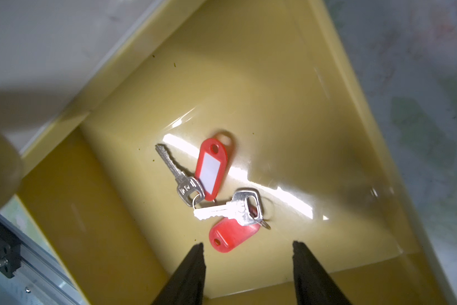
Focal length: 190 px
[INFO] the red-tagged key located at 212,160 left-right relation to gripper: left
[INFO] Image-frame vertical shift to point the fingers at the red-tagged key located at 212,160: up
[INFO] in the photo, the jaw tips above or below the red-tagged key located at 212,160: below
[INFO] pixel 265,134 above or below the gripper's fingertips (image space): above
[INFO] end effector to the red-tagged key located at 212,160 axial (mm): 49
